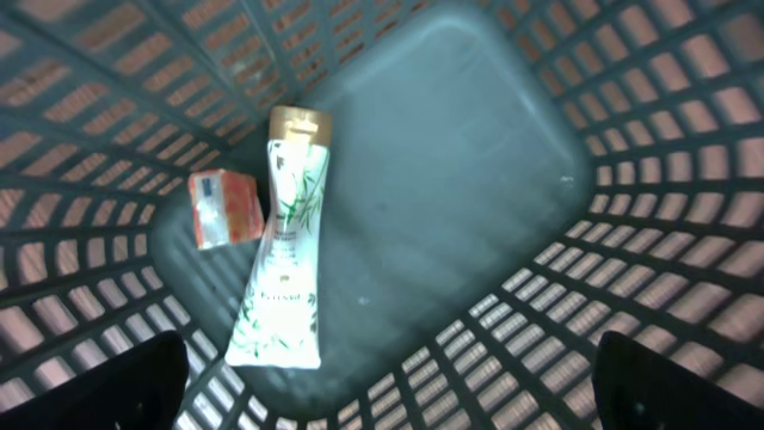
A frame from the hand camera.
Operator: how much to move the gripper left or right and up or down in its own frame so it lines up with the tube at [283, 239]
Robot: Shift 7.5 centimetres to the left and 7.1 centimetres down.
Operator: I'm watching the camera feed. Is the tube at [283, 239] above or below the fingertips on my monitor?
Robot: In the photo, the tube at [283, 239] is above the fingertips.
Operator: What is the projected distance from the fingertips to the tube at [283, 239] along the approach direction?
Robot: The tube at [283, 239]: 18.2 centimetres.
